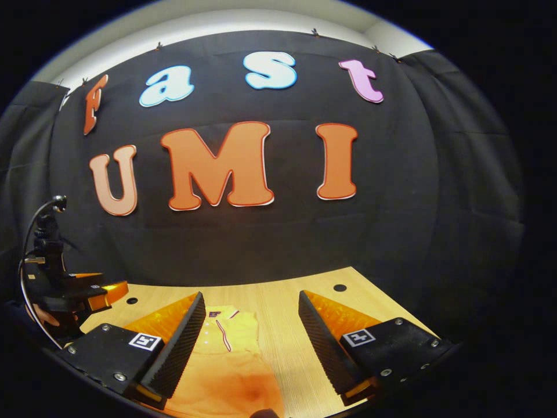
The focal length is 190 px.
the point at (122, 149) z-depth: 44.7 cm
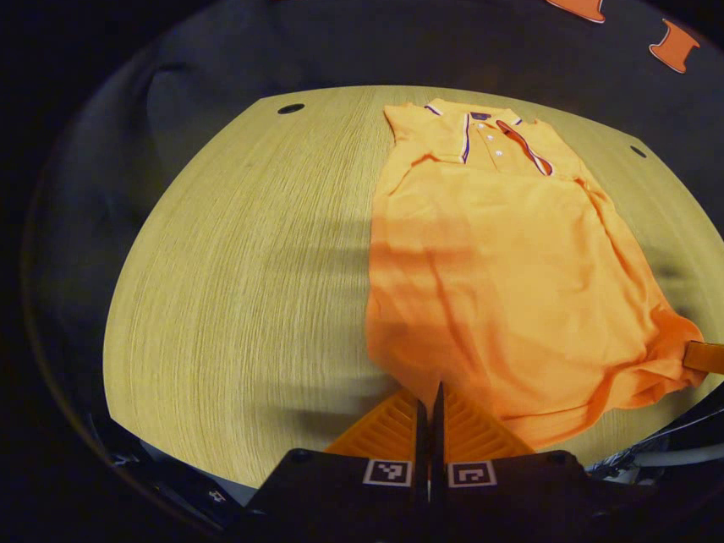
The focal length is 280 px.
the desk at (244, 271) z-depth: 25.3 cm
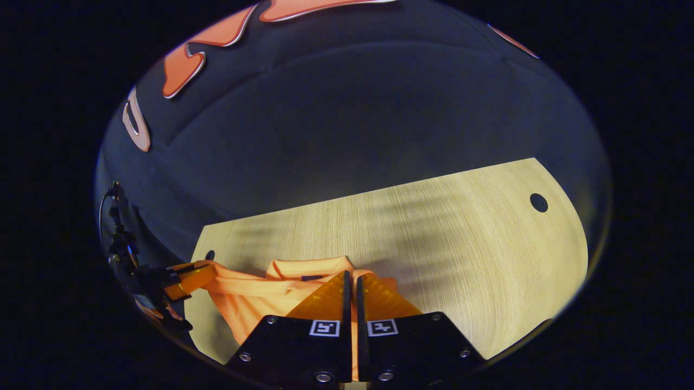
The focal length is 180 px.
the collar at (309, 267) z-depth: 26.7 cm
